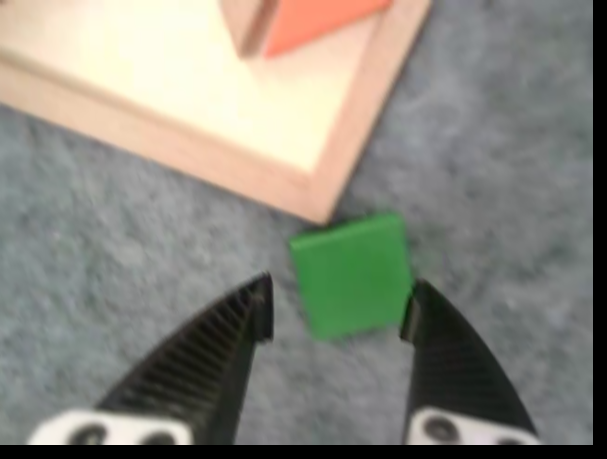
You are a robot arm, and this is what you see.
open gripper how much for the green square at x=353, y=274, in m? To fit around the green square at x=353, y=274, the fingers should spread 0.034 meters.
